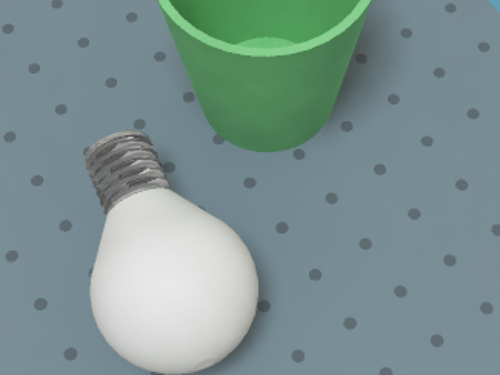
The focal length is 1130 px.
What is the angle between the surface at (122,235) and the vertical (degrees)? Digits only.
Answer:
49
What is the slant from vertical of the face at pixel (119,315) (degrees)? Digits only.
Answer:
38
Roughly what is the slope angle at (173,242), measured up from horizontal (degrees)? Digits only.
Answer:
13
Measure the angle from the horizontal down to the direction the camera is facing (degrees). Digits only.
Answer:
64
